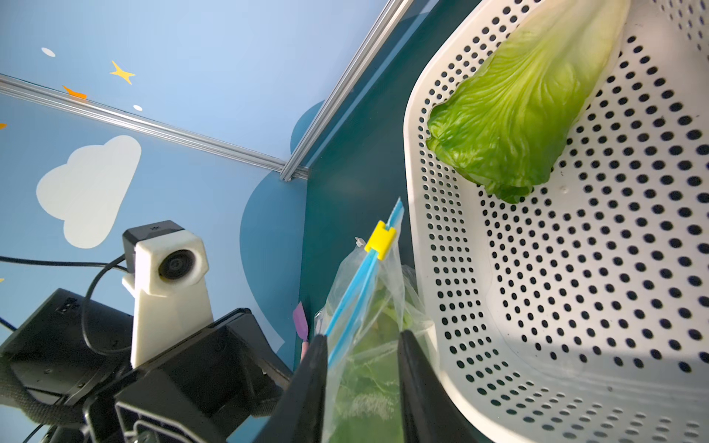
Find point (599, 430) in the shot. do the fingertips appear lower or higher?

higher

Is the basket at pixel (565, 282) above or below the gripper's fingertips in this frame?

above

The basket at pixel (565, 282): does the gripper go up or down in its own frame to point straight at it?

down

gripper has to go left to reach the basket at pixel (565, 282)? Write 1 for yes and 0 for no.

0

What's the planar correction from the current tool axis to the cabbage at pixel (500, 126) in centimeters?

right 11.4 cm / up 5.3 cm

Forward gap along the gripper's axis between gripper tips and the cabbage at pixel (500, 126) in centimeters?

roughly 14.8 cm

